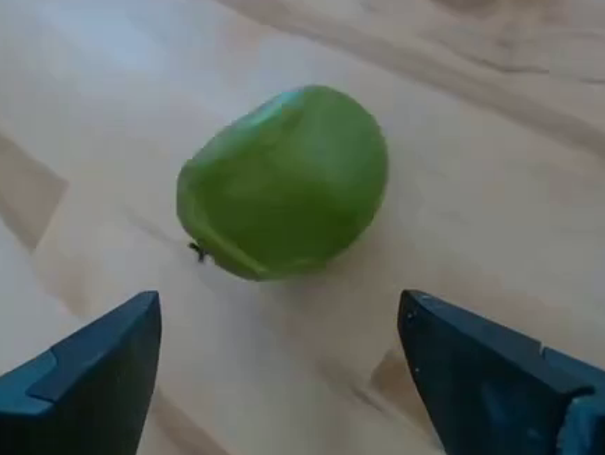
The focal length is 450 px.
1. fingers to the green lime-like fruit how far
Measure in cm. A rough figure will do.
3
